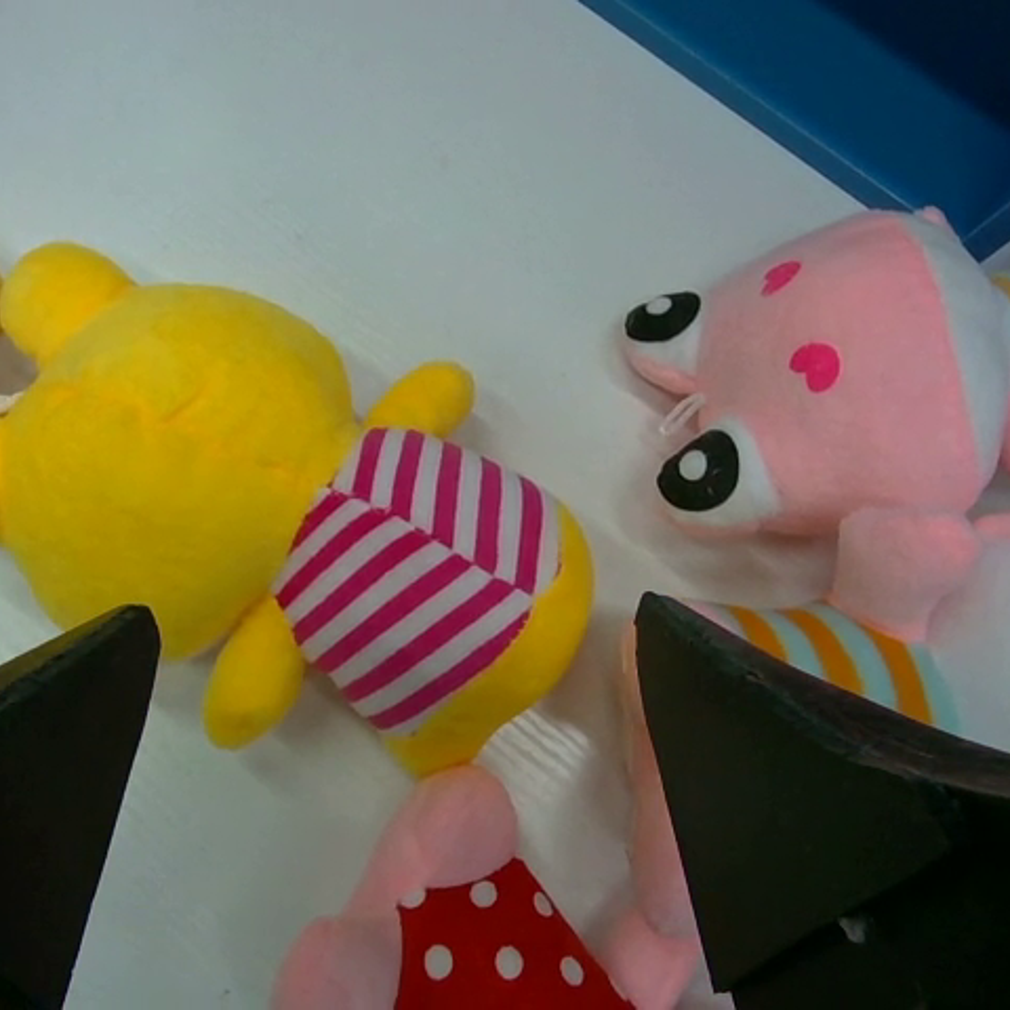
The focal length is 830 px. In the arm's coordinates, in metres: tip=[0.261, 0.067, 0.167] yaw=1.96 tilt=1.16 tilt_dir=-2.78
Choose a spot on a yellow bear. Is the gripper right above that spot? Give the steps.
Yellow bear: at (188, 468)
Spot straight below the gripper: (385, 666)
Error right in the image ≈ -0.052 m
Error up in the image ≈ 0.049 m
Image right, in the arm's axes = (cos(yaw), sin(yaw)) = (cos(1.96), sin(1.96)) = (-0.379, 0.925)
Image up, in the arm's axes = (-sin(yaw), cos(yaw)) = (-0.925, -0.379)
Move = error right × image right + error up × image up = -0.052 × (-0.379, 0.925) + 0.049 × (-0.925, -0.379) = (-0.026, -0.067) m
Goal = tip + move = (0.261, 0.067) + (-0.026, -0.067) = (0.235, 0.000) m
Length of the move = √((-0.026)² + (-0.067)²) = 0.072 m
Lined up (within 0.02 m)? 0.072 ≥ 0.02, so no
